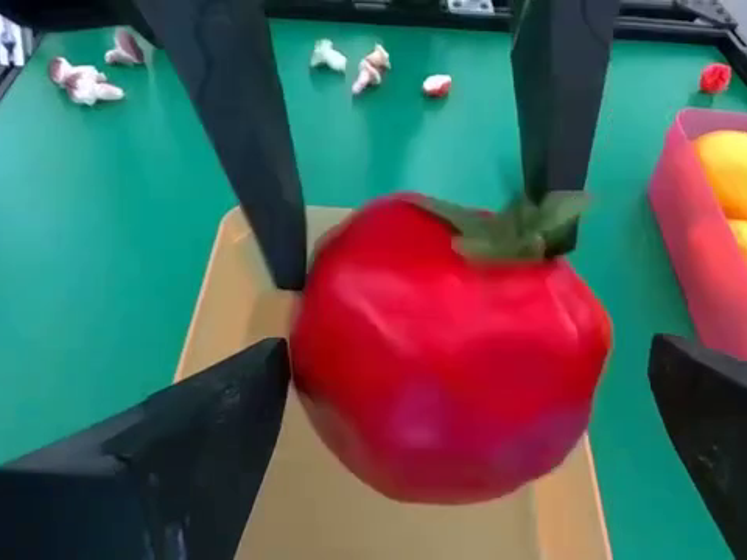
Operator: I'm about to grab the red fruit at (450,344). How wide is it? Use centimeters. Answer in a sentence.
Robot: The span of the red fruit at (450,344) from edge to edge is 6.1 cm.
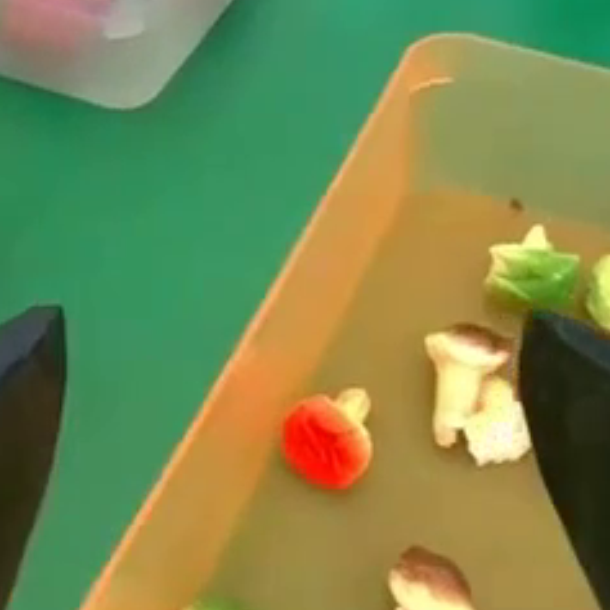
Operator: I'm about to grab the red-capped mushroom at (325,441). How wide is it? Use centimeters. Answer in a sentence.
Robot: The span of the red-capped mushroom at (325,441) from edge to edge is 2.5 cm.
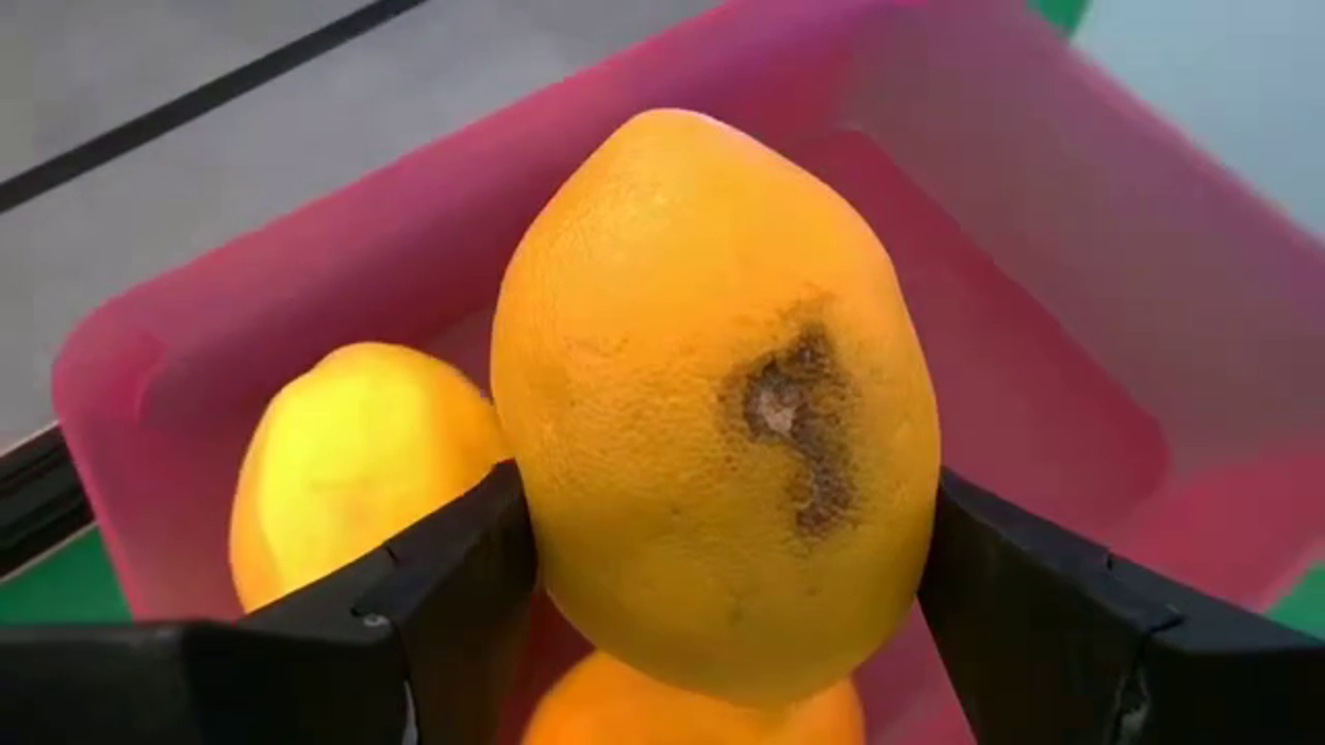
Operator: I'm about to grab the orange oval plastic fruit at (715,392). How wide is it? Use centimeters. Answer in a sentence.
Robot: The span of the orange oval plastic fruit at (715,392) from edge to edge is 5.6 cm.
